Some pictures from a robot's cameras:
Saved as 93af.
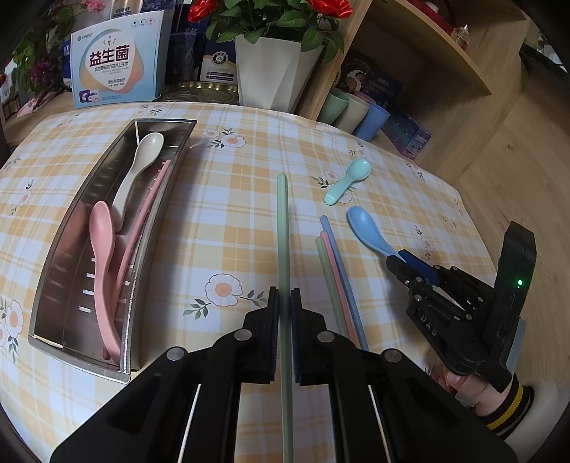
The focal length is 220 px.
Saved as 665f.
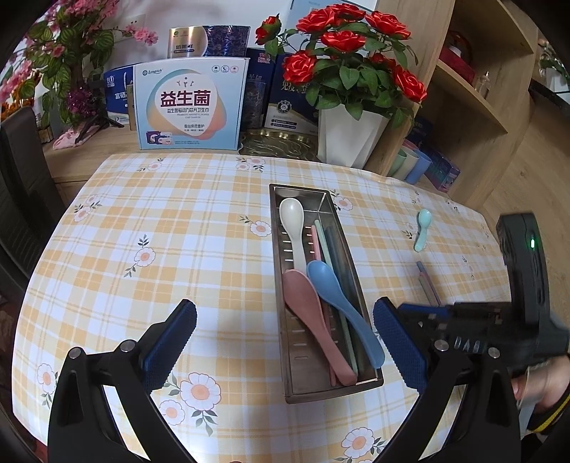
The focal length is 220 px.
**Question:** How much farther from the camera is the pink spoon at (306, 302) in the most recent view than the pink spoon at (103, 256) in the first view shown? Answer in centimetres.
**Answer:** 9.9

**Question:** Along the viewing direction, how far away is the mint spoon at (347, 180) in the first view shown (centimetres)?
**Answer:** 29.5

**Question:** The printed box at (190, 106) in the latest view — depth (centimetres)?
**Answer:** 40.7

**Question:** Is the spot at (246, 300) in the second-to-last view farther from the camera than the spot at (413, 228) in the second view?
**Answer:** no

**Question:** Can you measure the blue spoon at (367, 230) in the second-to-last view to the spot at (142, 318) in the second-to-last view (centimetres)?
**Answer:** 25.6

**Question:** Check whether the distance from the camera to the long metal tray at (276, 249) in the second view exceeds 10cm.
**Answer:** yes

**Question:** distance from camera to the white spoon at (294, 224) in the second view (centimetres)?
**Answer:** 31.6

